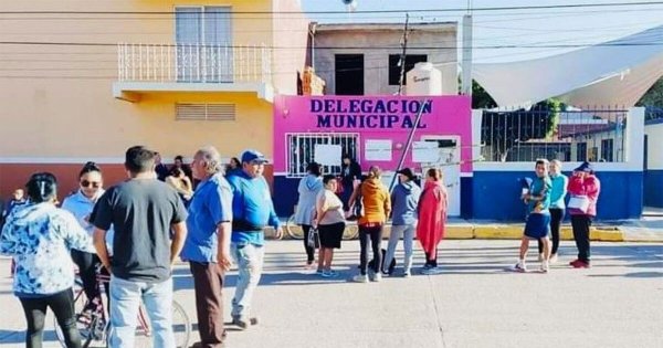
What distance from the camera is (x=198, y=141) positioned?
18.3 m

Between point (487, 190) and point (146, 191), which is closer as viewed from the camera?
point (146, 191)

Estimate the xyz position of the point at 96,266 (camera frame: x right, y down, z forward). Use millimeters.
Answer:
(-2182, 862, 6184)

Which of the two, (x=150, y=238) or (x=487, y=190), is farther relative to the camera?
(x=487, y=190)

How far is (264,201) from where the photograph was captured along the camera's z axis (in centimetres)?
689

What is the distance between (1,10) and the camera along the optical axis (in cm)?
1838

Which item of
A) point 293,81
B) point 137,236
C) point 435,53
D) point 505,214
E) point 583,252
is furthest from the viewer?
point 435,53

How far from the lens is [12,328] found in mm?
6934

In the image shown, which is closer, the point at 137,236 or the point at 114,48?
the point at 137,236

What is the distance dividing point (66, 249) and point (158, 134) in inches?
539

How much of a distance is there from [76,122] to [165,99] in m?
2.55

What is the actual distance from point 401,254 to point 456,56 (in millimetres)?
14527

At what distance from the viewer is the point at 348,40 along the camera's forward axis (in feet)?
82.7

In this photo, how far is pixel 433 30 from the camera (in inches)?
991

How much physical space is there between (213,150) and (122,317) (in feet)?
5.92

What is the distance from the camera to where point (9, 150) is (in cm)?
1841

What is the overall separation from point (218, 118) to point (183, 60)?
184 cm

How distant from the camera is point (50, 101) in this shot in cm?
1839

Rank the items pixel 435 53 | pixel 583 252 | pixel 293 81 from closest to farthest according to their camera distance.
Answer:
pixel 583 252
pixel 293 81
pixel 435 53

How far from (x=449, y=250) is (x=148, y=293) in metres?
8.88

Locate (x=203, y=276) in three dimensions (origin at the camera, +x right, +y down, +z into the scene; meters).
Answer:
(-1.11, 0.89, 5.79)

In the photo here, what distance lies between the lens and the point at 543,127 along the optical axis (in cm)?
1753

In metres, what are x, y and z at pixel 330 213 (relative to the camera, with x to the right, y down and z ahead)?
(-0.01, 0.58, 9.64)
